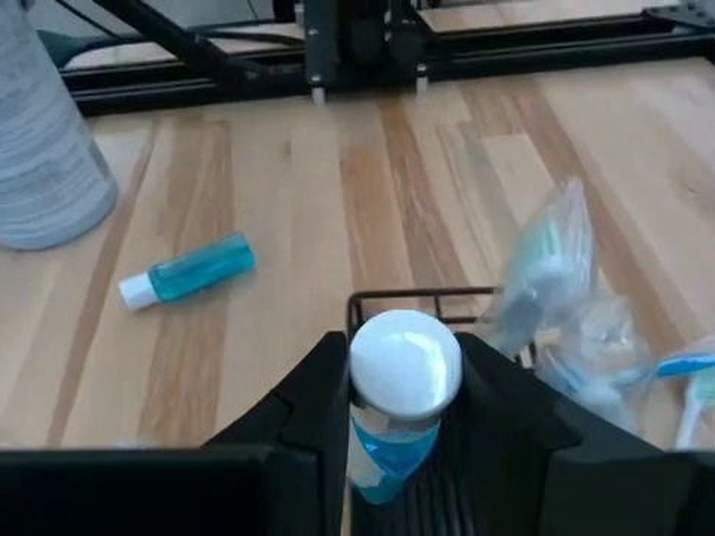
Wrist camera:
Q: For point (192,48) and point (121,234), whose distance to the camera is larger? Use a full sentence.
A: Depth comparison of point (192,48) and point (121,234): the farther is point (192,48).
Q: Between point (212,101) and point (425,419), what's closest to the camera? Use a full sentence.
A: Between point (212,101) and point (425,419), the one more in the foreground is point (425,419).
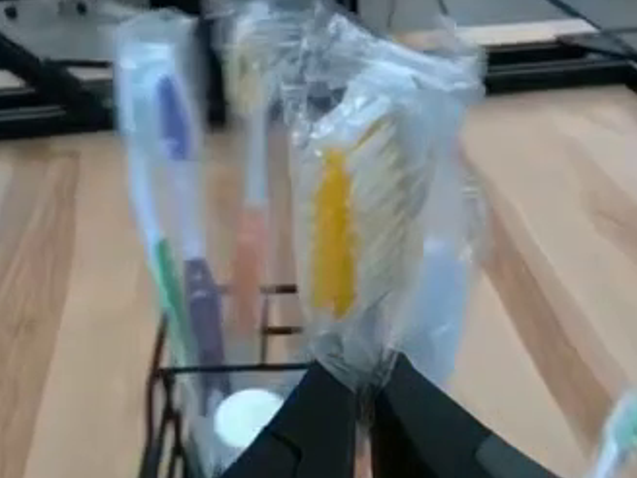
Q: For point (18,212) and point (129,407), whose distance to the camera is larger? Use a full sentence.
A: Depth comparison of point (18,212) and point (129,407): the farther is point (18,212).
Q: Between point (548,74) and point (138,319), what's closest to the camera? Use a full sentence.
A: Between point (548,74) and point (138,319), the one more in the foreground is point (138,319).
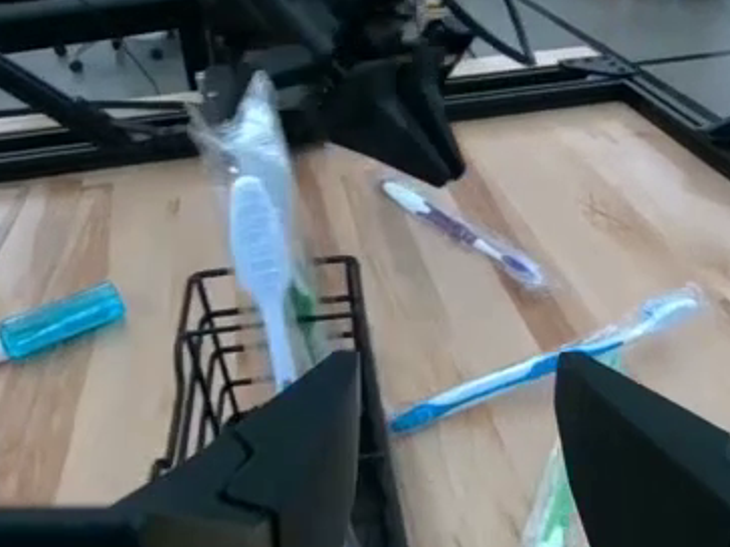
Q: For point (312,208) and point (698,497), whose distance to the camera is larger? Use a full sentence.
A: Depth comparison of point (312,208) and point (698,497): the farther is point (312,208).
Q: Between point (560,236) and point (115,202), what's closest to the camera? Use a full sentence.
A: Between point (560,236) and point (115,202), the one more in the foreground is point (560,236).
